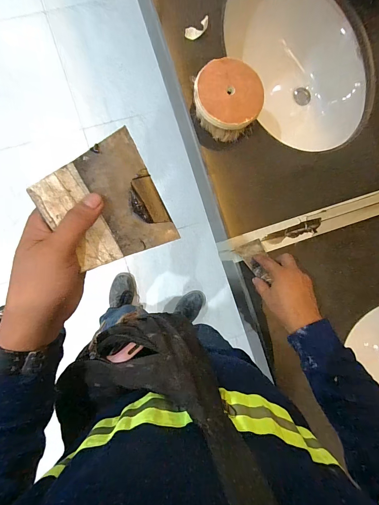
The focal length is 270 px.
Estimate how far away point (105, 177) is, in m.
0.243
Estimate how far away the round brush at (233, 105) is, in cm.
53.8
